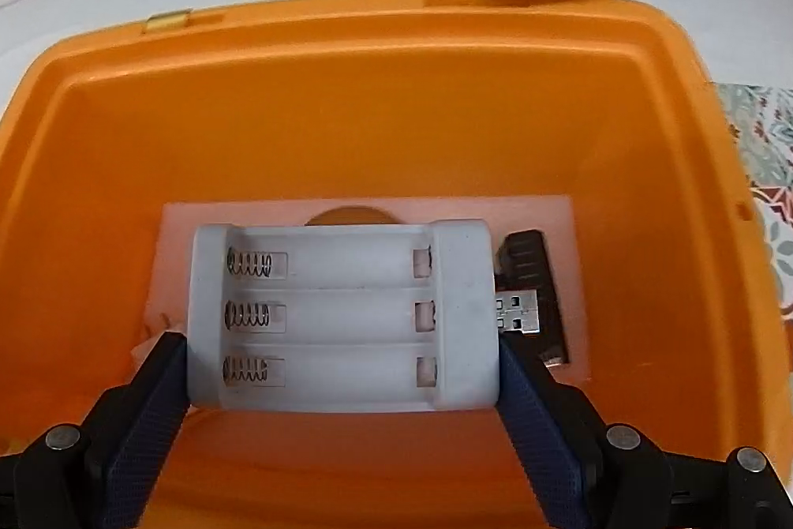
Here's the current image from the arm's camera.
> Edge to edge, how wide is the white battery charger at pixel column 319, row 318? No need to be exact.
0.05 m
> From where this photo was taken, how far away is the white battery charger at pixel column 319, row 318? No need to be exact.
0.12 m
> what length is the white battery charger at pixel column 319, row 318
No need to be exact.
0.07 m
